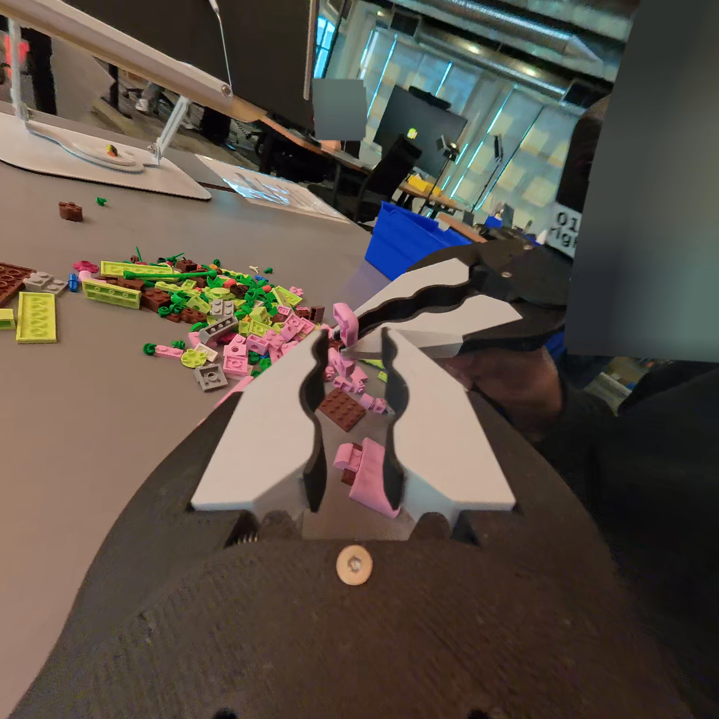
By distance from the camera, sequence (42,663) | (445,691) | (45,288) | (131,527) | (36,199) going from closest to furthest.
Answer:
1. (445,691)
2. (131,527)
3. (42,663)
4. (45,288)
5. (36,199)

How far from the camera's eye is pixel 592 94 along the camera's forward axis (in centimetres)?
420.7

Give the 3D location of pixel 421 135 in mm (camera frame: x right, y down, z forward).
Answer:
(989, -3577, 4814)

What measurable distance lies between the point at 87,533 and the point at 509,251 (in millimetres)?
270

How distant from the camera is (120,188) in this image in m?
0.366

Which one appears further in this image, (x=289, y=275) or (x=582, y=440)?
(x=289, y=275)

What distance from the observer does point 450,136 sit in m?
4.670

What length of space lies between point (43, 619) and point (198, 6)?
526 mm

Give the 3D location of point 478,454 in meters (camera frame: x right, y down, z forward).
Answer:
(0.029, 0.023, 0.074)

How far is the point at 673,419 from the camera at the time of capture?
8.11 inches

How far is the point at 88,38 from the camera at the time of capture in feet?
0.899

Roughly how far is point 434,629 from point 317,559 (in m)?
0.020

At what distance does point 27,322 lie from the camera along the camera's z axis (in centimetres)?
18.1

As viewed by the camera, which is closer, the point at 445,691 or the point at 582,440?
the point at 445,691

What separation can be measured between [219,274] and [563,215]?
0.972 feet

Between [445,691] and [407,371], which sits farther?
[407,371]

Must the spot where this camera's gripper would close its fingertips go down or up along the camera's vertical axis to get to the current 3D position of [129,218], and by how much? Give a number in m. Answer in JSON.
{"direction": "up", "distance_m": 0.138}

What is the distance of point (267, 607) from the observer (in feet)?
0.149

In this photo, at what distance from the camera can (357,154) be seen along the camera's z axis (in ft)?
12.306

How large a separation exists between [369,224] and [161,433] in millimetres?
2749

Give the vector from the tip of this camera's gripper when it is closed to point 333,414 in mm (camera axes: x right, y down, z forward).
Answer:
(-20, 57, 79)

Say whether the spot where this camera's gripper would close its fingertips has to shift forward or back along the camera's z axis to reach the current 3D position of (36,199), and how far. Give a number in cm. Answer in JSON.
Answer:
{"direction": "forward", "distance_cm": 12.5}

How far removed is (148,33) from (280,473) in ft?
1.540

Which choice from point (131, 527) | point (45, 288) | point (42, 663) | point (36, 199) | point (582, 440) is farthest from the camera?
point (36, 199)

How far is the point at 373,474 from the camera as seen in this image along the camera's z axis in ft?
0.651

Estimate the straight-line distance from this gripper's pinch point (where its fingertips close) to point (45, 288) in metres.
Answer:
0.221

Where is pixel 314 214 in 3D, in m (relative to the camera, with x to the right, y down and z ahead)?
(-0.099, -0.319, 0.663)
